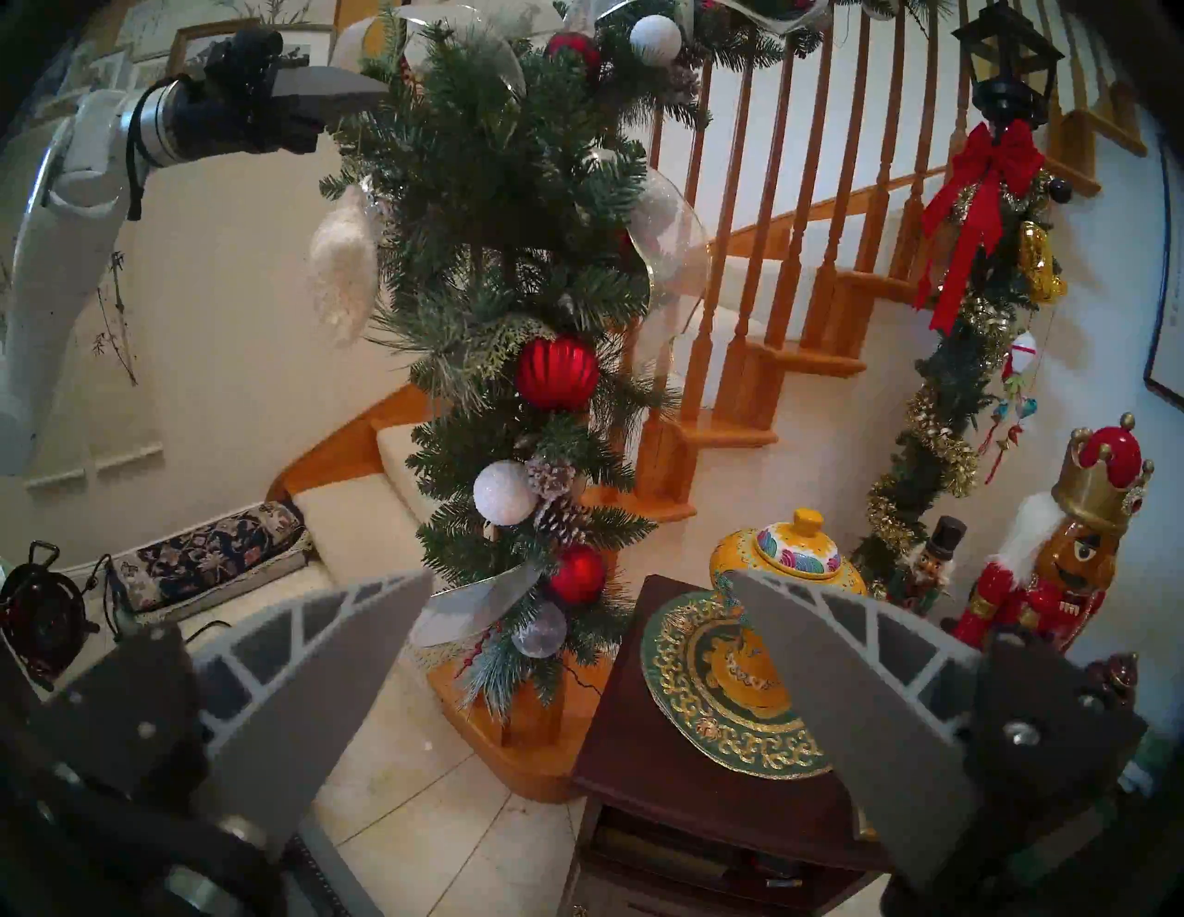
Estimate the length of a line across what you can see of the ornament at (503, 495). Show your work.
True size ~ 6.8 cm
Edges: (492, 463), (514, 524)
Apparent size = sqrt((514 - 492)**2 + (524 - 463)**2) = 65 px
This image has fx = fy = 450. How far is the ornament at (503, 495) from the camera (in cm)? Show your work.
Distance = focal length * true size / apparent size = 450 * 6.8 / 65 = 47.1 cm
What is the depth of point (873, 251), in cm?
92.8
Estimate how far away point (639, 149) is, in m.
0.323
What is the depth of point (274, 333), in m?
1.424
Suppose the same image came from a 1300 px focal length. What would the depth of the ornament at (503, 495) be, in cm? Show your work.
Distance = focal length * true size / apparent size = 1300 * 6.8 / 65 = 136.0 cm
